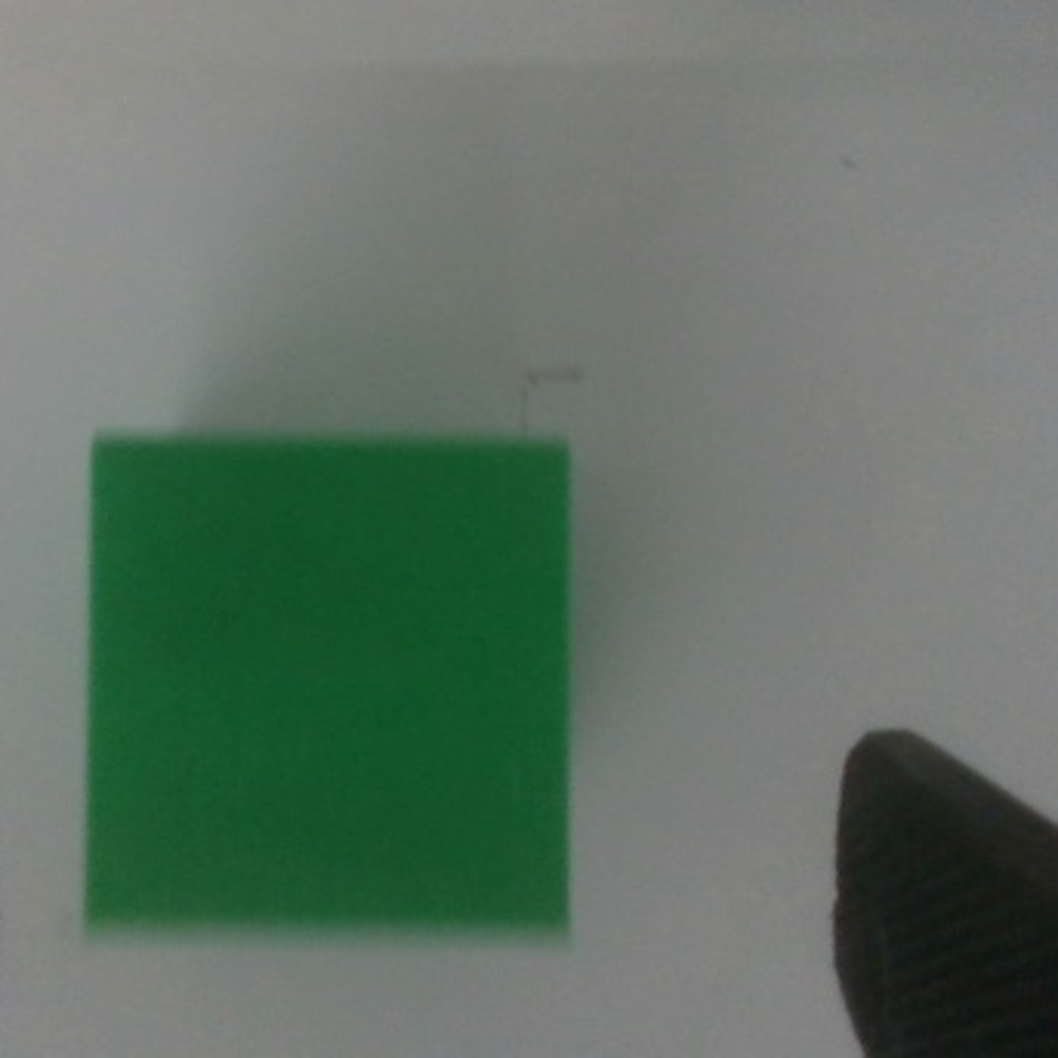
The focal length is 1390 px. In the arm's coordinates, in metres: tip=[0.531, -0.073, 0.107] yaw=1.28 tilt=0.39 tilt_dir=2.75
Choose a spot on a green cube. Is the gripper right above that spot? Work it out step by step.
Green cube: at (328, 763)
Going straight down, the gripper lands at: (410, 813)
Error right in the picture ≈ -0.008 m
Error up in the picture ≈ 0.005 m
Picture right, in the arm's axes = (cos(yaw), sin(yaw)) = (cos(1.28), sin(1.28)) = (0.287, 0.958)
Picture up, in the arm's axes = (-sin(yaw), cos(yaw)) = (-0.958, 0.287)
Move = error right × picture right + error up × picture up = -0.008 × (0.287, 0.958) + 0.005 × (-0.958, 0.287) = (-0.007, -0.006) m
New position = tip + move = (0.531, -0.073) + (-0.007, -0.006) = (0.524, -0.079) m
Length of the move = √((-0.007)² + (-0.006)²) = 0.009 m
Lined up (within 0.02 m)? 0.009 < 0.02, so yes
